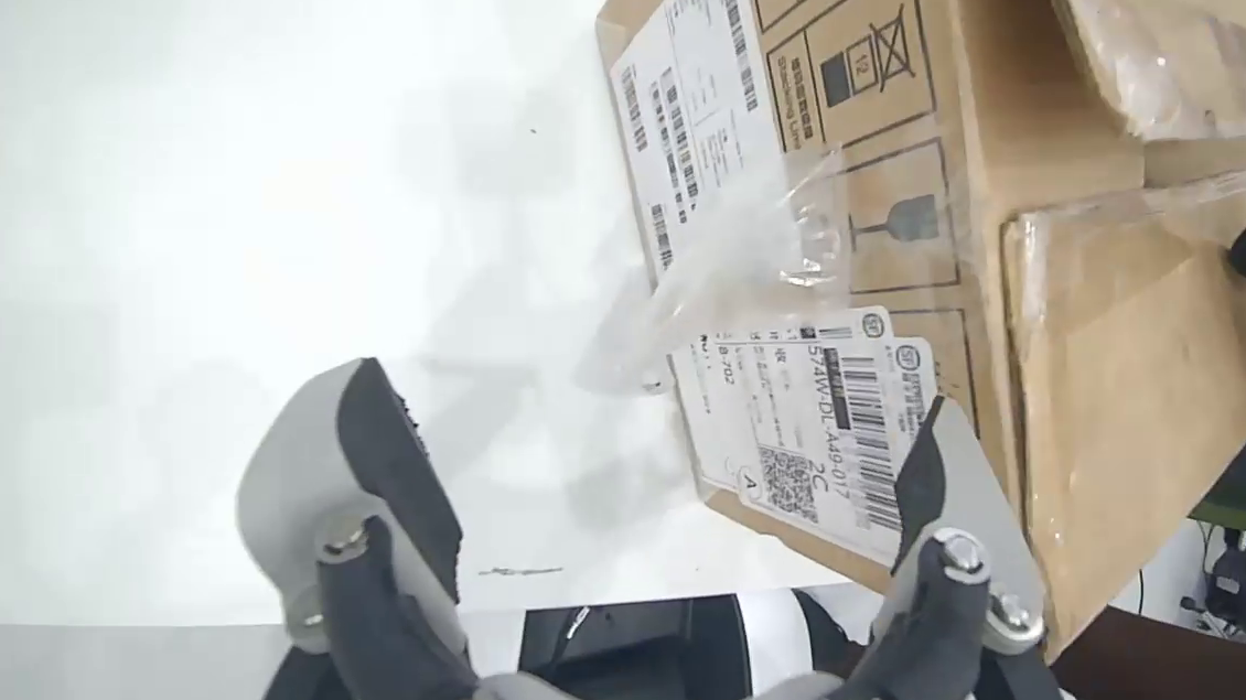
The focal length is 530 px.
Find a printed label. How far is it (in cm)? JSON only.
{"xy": [804, 420], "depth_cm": 18.2}
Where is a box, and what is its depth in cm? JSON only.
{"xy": [878, 41], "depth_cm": 11.3}
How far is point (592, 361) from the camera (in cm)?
24.3
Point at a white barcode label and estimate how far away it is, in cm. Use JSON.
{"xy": [627, 77], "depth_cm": 21.7}
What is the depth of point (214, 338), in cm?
17.6
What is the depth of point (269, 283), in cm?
18.2
